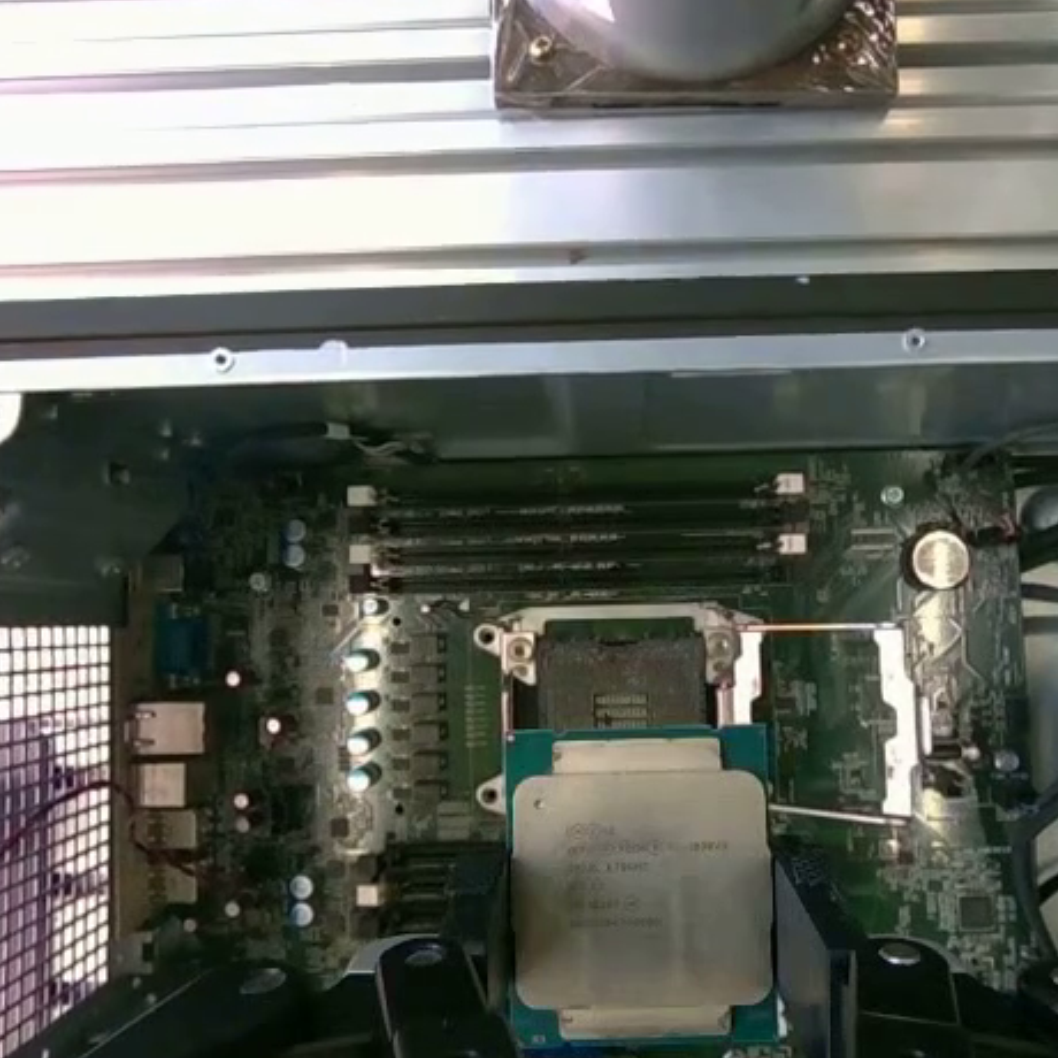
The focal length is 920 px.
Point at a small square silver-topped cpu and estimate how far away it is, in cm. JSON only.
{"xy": [642, 870], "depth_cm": 15.4}
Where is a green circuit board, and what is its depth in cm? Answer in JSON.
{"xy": [316, 566], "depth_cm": 32.8}
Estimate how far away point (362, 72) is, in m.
0.361
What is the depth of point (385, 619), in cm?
32.6
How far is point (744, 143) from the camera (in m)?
0.356
